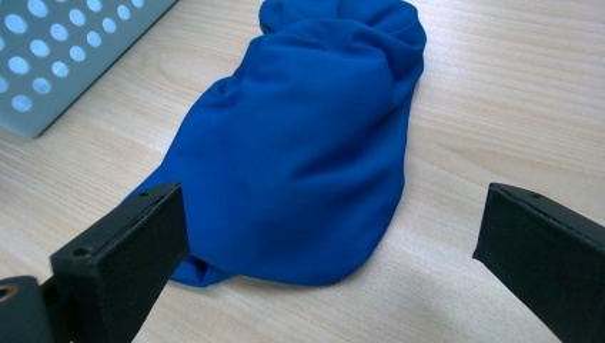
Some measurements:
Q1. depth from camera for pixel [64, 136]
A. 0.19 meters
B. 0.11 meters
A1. A

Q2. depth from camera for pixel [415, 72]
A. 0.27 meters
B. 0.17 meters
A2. B

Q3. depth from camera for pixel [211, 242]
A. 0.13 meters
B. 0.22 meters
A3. A

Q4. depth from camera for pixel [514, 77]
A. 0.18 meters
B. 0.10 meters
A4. A

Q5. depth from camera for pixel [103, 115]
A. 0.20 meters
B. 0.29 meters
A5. A

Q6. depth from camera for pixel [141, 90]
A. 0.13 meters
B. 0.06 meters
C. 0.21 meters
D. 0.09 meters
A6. C

